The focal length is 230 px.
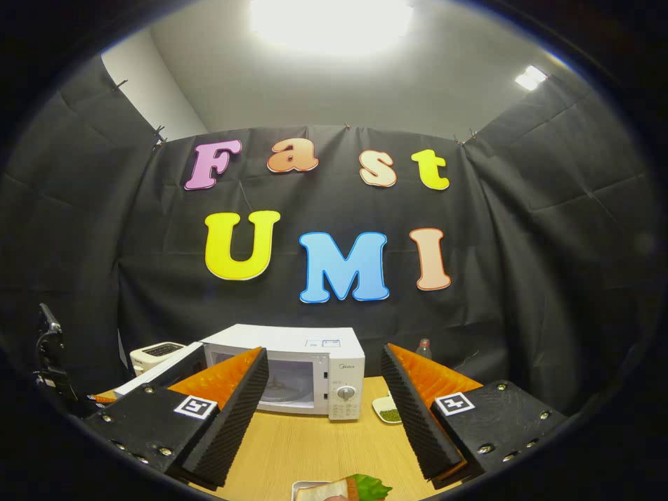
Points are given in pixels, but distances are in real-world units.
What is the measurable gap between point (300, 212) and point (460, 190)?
81.6cm

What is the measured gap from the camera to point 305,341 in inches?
23.31

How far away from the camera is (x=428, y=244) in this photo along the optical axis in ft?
3.074

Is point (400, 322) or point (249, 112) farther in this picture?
point (249, 112)

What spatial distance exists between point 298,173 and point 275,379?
910mm

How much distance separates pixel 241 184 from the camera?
916mm

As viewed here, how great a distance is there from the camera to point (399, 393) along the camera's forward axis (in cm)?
10.1

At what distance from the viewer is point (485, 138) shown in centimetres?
85.0

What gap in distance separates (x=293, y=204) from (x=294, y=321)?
0.538 meters

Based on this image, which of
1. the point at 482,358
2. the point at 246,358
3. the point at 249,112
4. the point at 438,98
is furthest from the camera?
the point at 249,112

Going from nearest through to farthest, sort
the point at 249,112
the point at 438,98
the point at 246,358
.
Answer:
the point at 246,358 → the point at 438,98 → the point at 249,112

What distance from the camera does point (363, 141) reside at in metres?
1.030

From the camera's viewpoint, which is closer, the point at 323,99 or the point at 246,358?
the point at 246,358

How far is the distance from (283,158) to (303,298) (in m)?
0.719

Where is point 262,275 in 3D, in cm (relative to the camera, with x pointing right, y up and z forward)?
(-28.0, -10.9, 84.8)

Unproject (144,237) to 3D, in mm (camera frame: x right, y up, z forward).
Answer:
(-923, 81, 814)

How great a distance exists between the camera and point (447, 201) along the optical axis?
0.990 m

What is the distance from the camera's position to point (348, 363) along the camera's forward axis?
450mm

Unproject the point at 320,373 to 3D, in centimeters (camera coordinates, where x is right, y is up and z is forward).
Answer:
(-2.8, -33.5, 46.8)

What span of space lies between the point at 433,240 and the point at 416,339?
49.4 centimetres

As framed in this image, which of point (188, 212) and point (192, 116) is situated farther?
point (192, 116)

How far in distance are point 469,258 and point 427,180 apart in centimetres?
46.9

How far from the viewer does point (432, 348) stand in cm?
83.1
